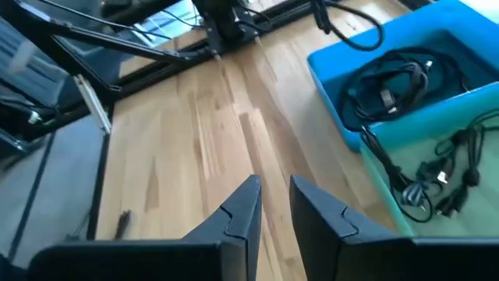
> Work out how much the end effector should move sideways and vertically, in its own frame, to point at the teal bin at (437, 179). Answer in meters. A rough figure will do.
You'd move 0.22 meters to the right and 0.10 meters down.
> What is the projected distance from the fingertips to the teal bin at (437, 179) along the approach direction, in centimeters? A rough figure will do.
19 centimeters more.
